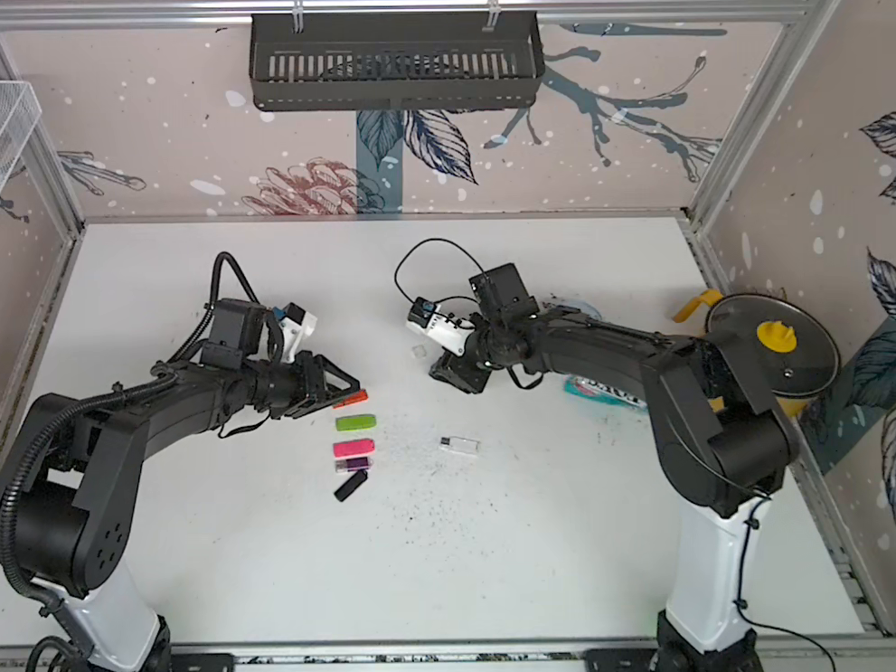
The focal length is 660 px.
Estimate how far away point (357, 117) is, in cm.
112.3
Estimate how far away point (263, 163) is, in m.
1.189
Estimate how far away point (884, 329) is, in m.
0.814
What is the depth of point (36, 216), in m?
1.178
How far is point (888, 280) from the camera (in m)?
0.799
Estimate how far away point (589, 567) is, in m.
0.847
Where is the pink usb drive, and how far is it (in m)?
(341, 449), 0.933 m
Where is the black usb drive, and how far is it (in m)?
(348, 487), 0.899 m
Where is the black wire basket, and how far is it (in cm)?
(299, 61), 96.0 cm
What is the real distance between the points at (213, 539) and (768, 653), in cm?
68.7
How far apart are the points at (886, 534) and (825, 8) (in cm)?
71.2
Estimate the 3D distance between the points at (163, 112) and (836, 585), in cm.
116.9
